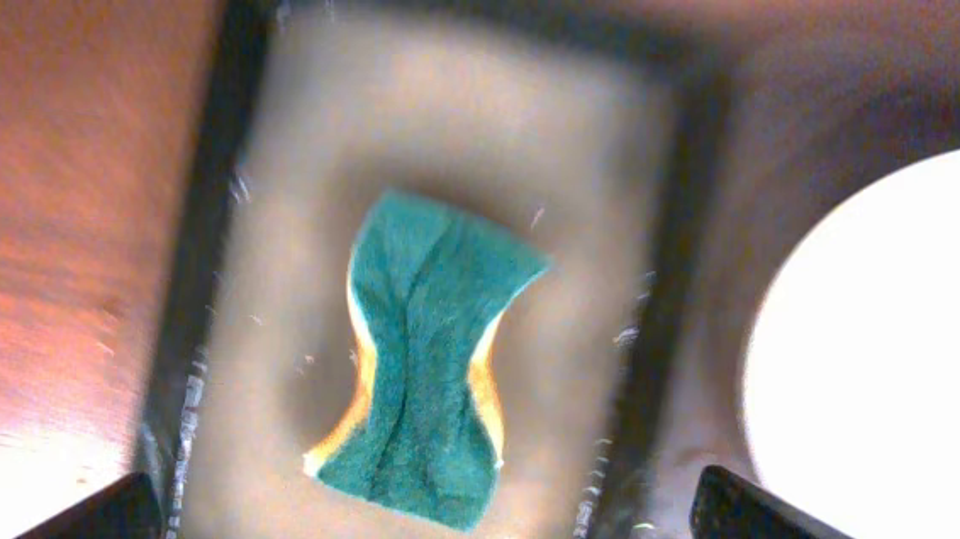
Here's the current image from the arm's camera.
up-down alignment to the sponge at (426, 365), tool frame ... Down 33 mm.
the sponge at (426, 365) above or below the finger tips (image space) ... Above.
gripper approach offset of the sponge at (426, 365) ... 96 mm.
